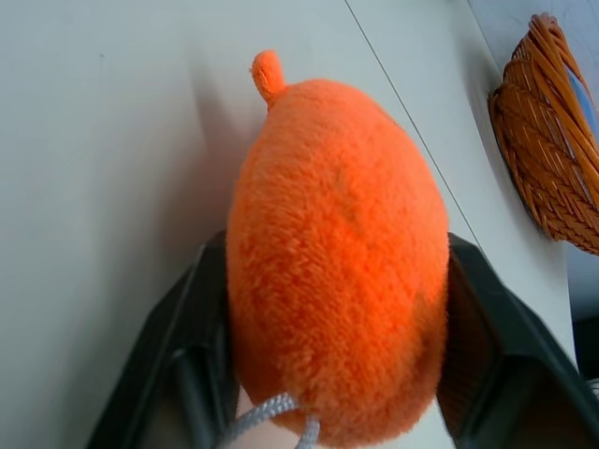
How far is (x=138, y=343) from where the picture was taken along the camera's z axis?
60 mm

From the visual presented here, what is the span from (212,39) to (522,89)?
0.287m

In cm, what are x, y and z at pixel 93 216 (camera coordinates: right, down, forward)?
(-4.5, -0.1, 8.2)

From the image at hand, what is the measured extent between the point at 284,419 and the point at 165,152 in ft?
0.240

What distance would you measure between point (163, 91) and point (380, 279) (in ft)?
0.282

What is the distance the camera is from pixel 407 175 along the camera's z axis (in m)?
0.069

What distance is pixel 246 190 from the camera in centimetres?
6.9

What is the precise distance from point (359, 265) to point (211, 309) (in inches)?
0.99

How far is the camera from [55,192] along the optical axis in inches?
3.10

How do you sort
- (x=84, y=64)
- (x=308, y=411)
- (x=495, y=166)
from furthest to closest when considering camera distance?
(x=495, y=166)
(x=84, y=64)
(x=308, y=411)

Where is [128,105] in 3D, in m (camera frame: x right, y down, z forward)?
(-0.045, -0.031, 0.099)

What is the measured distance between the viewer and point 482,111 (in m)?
0.349

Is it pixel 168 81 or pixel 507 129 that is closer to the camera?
pixel 168 81

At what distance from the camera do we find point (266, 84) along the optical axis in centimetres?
10.5

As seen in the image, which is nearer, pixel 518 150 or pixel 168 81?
pixel 168 81

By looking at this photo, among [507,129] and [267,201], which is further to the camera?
[507,129]

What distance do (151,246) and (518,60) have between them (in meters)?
0.358

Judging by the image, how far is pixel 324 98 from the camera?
0.250ft

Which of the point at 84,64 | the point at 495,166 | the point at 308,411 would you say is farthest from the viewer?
the point at 495,166

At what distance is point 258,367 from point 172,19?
0.114 metres

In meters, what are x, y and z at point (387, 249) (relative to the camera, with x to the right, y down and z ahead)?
(0.016, 0.005, 0.062)

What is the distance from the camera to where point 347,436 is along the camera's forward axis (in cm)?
6.2

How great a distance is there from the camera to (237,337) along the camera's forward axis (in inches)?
2.53
